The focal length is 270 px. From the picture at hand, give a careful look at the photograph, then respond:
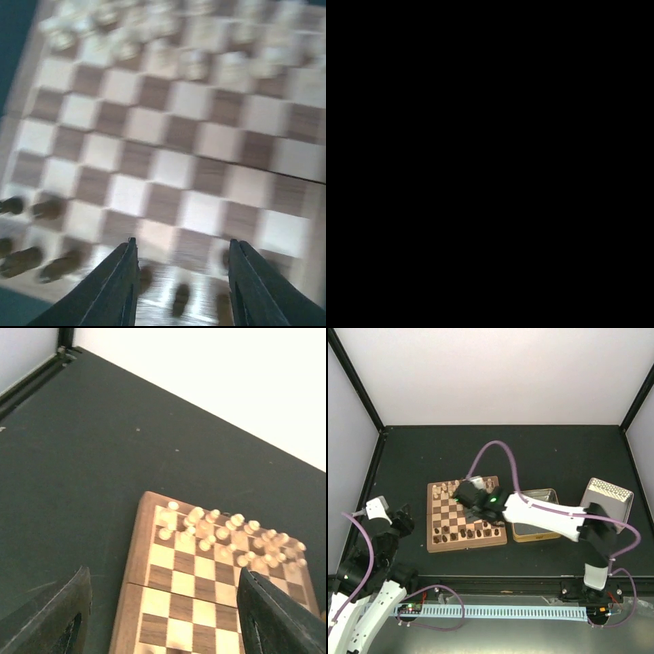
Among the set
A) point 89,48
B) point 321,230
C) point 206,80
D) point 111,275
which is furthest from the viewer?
point 89,48

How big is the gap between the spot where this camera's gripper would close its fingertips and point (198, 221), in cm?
11.3

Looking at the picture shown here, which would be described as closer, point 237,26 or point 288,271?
point 288,271

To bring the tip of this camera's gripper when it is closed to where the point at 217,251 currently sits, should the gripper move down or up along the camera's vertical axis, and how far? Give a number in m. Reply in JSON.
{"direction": "down", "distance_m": 0.034}

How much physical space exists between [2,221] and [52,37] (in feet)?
0.539

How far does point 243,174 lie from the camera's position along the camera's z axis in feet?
0.669

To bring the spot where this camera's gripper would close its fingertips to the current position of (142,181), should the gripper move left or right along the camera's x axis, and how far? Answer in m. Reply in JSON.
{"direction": "left", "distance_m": 0.024}

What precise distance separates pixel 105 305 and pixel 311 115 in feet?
0.664

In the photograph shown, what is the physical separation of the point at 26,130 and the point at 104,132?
0.239 feet

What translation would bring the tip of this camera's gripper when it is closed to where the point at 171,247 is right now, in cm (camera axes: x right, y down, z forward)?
(-0.1, 3.2, 11.2)

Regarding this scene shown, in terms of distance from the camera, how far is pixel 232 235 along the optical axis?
0.200 metres

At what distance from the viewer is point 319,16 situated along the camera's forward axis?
21.0 centimetres

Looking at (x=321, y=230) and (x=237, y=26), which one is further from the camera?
(x=237, y=26)

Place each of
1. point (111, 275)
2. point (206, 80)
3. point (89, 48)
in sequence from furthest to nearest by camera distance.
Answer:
point (89, 48) > point (206, 80) > point (111, 275)

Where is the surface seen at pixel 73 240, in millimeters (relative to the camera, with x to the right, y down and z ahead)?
(-73, 63, 221)

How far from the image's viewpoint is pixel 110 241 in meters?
0.216

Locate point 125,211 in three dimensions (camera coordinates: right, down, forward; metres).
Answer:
(-0.030, 0.039, 0.217)

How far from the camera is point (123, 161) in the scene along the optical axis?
0.222 m

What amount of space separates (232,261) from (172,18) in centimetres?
21.0

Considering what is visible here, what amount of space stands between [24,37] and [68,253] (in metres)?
0.220

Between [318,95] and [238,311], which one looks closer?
[238,311]

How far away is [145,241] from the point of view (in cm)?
21.1

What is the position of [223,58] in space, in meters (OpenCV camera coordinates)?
(0.051, -0.087, 0.219)

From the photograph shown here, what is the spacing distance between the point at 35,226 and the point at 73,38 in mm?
170

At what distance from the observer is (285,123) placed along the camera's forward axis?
7.99 inches

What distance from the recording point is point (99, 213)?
0.220 m

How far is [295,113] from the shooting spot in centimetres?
20.3
